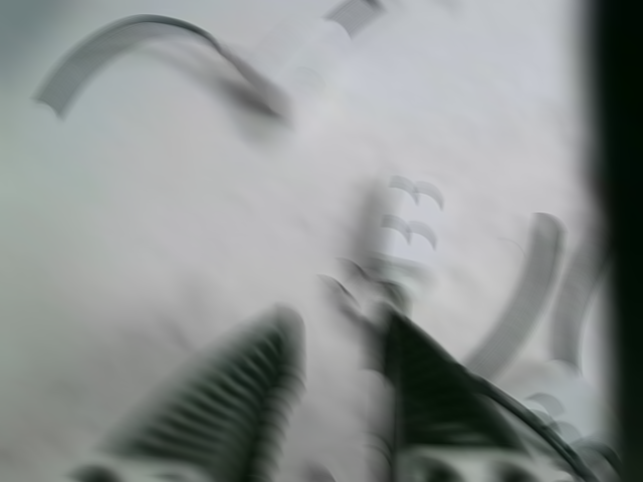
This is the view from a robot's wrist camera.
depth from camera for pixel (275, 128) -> around 22.0 centimetres
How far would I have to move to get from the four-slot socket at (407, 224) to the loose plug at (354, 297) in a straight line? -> around 4.0 centimetres
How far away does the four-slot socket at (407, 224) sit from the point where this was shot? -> around 20.3 centimetres
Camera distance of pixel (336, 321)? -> around 20.3 centimetres
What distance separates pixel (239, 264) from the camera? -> around 21.1 centimetres
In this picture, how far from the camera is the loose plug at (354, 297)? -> around 20.2 centimetres
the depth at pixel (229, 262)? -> around 21.2 centimetres
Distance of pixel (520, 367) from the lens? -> around 19.6 centimetres
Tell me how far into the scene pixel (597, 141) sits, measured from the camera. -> around 21.1 centimetres
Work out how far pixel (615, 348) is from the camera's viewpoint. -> around 19.6 centimetres
